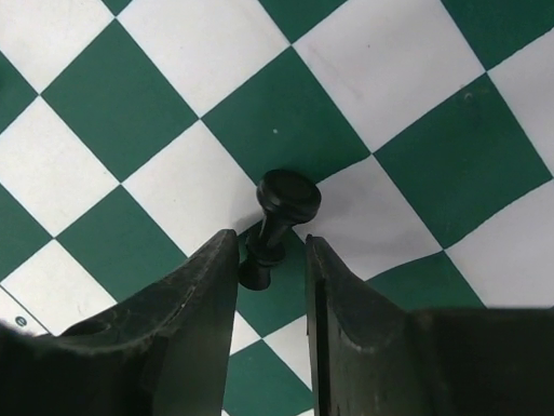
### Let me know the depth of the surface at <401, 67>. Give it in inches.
4.8 in

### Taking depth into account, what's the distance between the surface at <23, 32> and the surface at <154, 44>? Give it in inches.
1.6 in

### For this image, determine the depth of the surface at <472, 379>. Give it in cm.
3.1 cm

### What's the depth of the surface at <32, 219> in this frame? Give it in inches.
6.6 in

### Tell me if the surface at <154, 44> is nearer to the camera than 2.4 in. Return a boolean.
false

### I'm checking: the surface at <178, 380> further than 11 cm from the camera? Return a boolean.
false

